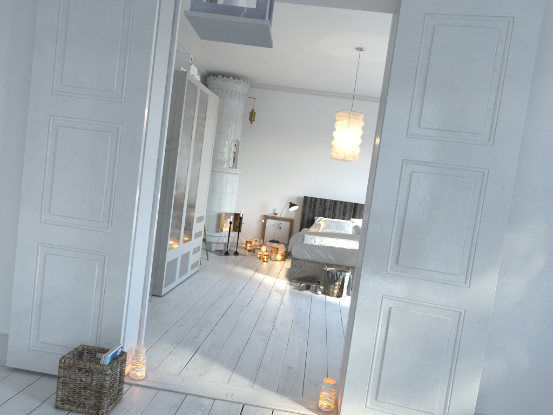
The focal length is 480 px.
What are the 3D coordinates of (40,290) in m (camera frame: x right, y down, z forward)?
(-1.34, 0.42, 2.73)

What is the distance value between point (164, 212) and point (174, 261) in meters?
0.62

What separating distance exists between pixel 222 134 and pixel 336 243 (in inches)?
107

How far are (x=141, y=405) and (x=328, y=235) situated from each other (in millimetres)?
4514

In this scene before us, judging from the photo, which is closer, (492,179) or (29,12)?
(492,179)

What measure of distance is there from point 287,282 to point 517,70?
4165 millimetres

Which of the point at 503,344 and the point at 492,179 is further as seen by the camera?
the point at 503,344

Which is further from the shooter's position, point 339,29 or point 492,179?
point 339,29

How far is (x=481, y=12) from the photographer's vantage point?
235 cm

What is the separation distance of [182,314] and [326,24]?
120 inches

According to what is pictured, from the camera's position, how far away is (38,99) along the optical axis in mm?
2645

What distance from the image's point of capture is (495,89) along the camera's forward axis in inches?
92.8

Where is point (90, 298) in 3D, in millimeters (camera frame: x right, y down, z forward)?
(-1045, 460, 2698)

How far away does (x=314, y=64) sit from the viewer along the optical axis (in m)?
6.23

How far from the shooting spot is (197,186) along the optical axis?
5.20 meters

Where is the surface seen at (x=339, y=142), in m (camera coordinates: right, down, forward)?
(0.69, -0.80, 5.21)

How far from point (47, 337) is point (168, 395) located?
0.77 m

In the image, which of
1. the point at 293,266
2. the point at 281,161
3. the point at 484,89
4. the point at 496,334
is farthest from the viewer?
the point at 281,161

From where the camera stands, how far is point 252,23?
4.17 ft

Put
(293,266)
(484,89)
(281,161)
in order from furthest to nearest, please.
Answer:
(281,161) > (293,266) > (484,89)

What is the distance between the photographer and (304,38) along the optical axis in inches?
203

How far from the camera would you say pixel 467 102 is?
7.82 feet

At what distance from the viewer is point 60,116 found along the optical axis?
8.67 feet
